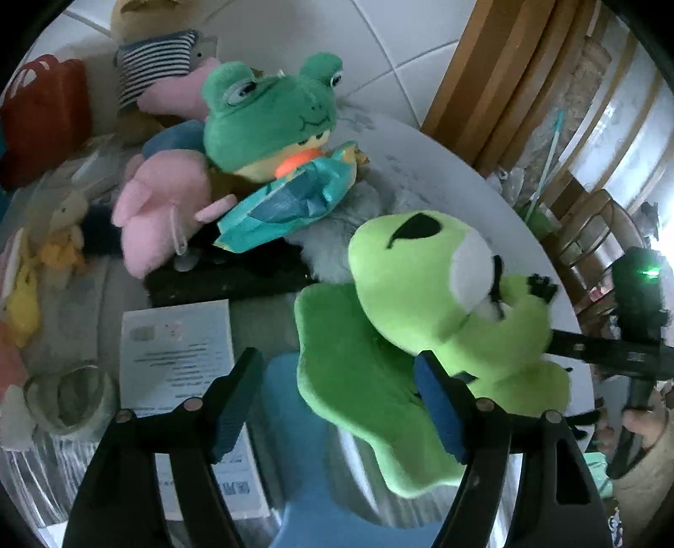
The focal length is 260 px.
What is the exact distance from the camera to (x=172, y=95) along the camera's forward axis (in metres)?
0.237

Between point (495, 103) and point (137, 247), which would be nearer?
point (137, 247)

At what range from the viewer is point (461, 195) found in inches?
17.13

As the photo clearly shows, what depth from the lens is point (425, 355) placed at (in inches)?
4.13

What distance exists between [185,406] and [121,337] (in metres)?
0.167

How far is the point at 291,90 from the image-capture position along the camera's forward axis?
153 millimetres

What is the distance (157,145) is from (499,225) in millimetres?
538

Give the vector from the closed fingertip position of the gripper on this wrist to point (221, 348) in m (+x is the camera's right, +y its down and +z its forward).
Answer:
(-0.087, 0.016, 0.048)

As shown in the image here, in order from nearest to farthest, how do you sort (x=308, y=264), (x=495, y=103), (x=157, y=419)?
1. (x=157, y=419)
2. (x=308, y=264)
3. (x=495, y=103)

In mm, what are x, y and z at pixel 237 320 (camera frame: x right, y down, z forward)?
(-84, 32, 207)

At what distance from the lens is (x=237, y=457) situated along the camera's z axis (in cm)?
13.2

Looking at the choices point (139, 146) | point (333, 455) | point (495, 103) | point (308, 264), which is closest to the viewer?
point (333, 455)

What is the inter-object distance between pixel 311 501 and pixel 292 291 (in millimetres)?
178

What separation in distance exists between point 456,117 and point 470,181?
0.977 feet

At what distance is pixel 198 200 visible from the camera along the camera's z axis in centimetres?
17.2

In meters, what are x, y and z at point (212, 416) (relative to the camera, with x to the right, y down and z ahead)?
(-0.040, 0.043, 0.068)

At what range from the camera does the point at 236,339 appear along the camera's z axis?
7.77 inches

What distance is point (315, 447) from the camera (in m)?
0.166

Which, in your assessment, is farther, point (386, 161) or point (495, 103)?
point (495, 103)

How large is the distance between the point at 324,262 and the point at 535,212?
124.6cm

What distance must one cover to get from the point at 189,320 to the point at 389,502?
0.220 m

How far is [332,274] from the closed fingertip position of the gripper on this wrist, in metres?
0.093

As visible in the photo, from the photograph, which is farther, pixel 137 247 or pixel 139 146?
pixel 139 146

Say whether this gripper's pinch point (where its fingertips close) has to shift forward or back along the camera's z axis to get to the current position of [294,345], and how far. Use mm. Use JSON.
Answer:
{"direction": "forward", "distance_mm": 79}

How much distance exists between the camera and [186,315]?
0.185m

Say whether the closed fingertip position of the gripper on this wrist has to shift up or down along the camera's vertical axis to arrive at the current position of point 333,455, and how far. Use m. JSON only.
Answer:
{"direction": "down", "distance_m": 0.097}

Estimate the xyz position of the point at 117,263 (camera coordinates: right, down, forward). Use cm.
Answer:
(-23.3, -1.9, 20.3)
